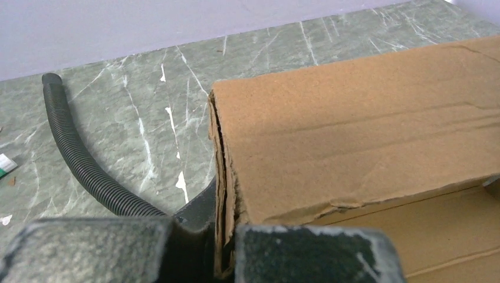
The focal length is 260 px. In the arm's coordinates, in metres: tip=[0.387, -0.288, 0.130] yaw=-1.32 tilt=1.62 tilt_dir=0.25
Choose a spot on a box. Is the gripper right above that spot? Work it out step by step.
Box: pixel (357, 141)
Where the gripper would land: (244, 243)
Offset right in the picture ≈ 0.041 m
Offset up in the picture ≈ -0.033 m, after correcting for the viewing angle (in raw pixels, the point is above the landing spot)
Picture right, in the arm's axes = (cos(yaw), sin(yaw)) = (cos(-1.32), sin(-1.32)) = (0.248, -0.969)
Picture up, in the arm's axes = (-sin(yaw), cos(yaw)) = (0.969, 0.248)
Move = offset right × picture right + offset up × picture up = 0.041 × (0.248, -0.969) + (-0.033) × (0.969, 0.248) = (-0.022, -0.048) m
Goal = tip + move = (0.387, -0.288) + (-0.022, -0.048) = (0.365, -0.336) m
Distance to move = √((-0.022)² + (-0.048)²) = 0.053 m
Lined up (within 0.02 m)? 0.053 ≥ 0.02, so no
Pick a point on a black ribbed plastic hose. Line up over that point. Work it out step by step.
Black ribbed plastic hose: pixel (125, 204)
Where the gripper would land: (244, 243)
Offset right in the picture ≈ -0.111 m
Offset up in the picture ≈ 0.029 m
Picture right, in the arm's axes = (cos(yaw), sin(yaw)) = (cos(-1.32), sin(-1.32)) = (0.248, -0.969)
Picture up, in the arm's axes = (-sin(yaw), cos(yaw)) = (0.969, 0.248)
Move = offset right × picture right + offset up × picture up = -0.111 × (0.248, -0.969) + 0.029 × (0.969, 0.248) = (0.001, 0.115) m
Goal = tip + move = (0.387, -0.288) + (0.001, 0.115) = (0.388, -0.173) m
Distance to move = √(0.001² + 0.115²) = 0.115 m
Lined up to begin with (within 0.02 m)? 0.115 ≥ 0.02, so no
